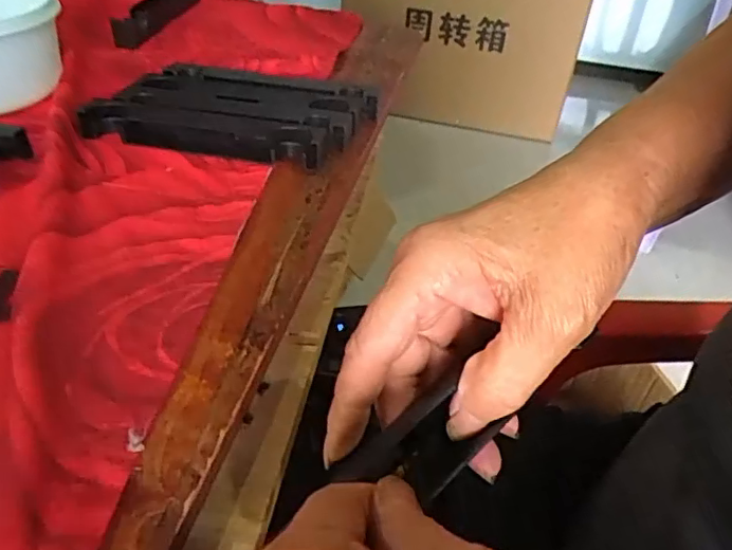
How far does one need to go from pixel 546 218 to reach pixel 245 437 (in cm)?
18.6

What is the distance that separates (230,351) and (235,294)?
1.81 inches

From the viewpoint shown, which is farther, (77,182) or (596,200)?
(77,182)

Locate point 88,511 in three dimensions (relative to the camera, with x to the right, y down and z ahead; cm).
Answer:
(-11.3, 9.6, 25.2)

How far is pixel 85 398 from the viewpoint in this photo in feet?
0.982

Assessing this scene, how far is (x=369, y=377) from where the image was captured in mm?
223

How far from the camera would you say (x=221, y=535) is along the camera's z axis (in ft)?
0.887

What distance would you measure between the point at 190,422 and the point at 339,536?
163mm

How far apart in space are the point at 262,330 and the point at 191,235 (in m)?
0.097

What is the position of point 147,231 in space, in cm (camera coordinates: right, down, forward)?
(-14.2, -2.9, 40.2)

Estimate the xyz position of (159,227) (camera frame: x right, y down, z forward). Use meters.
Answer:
(-0.135, -0.031, 0.404)

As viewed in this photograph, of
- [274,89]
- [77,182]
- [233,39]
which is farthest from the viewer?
[233,39]

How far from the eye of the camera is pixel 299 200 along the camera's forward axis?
0.450 m

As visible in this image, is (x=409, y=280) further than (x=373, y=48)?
No

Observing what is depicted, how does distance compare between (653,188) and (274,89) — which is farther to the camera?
(274,89)

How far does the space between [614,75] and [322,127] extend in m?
1.699

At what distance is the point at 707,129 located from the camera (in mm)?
248

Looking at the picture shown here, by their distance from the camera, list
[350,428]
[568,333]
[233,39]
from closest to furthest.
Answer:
1. [568,333]
2. [350,428]
3. [233,39]

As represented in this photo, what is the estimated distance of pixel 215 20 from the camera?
0.716 metres

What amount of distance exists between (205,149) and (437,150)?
1.146 metres

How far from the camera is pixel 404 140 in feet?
5.029

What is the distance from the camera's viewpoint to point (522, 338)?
0.207 m

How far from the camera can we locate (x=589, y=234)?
0.209m
